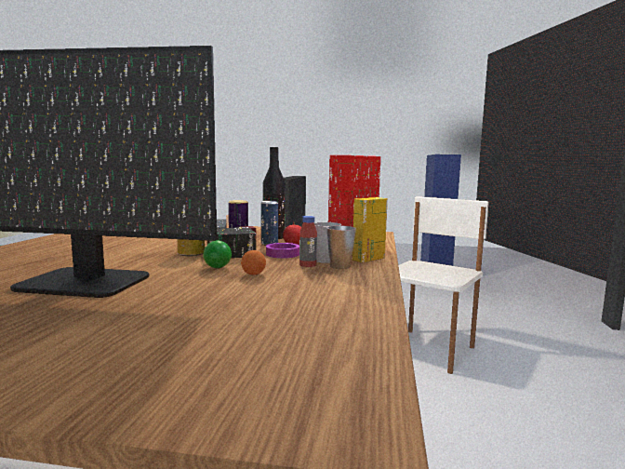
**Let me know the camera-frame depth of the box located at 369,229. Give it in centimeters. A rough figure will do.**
114 cm

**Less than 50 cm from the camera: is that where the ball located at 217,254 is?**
no

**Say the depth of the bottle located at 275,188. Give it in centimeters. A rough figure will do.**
142 cm

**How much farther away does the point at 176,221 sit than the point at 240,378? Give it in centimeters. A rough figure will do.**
33 cm

